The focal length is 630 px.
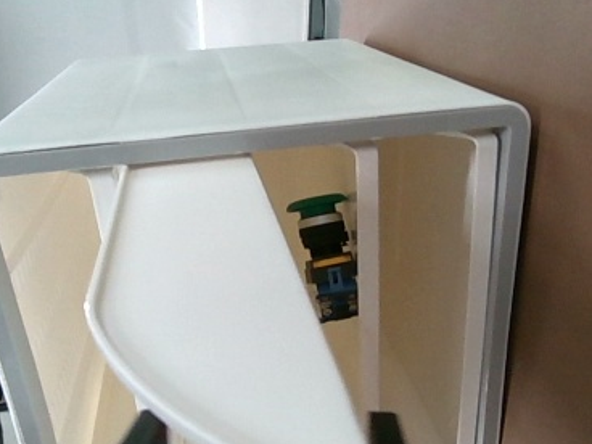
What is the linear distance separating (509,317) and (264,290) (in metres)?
0.231

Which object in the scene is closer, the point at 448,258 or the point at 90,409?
the point at 448,258

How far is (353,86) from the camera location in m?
0.390

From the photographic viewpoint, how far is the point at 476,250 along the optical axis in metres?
0.358

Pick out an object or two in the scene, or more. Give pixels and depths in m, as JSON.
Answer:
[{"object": "drawer handle", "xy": [227, 343], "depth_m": 0.167}]

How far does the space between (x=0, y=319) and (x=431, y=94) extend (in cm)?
26.1

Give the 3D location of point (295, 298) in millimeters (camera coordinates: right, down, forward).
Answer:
(0, 23, 187)

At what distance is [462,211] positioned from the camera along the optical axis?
0.373 metres

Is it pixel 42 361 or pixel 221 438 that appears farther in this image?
pixel 42 361

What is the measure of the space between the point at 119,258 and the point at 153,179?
73 millimetres

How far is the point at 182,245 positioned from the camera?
0.722ft

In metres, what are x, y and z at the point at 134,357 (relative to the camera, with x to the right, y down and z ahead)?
(-0.042, 0.035, 0.160)

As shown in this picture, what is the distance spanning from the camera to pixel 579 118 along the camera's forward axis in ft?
0.951

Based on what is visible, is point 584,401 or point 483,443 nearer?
point 584,401

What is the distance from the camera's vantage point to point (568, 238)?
30.9 centimetres

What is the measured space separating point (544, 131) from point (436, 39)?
16.3 cm

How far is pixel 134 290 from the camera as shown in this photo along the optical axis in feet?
0.629

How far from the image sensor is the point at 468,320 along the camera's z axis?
1.241ft
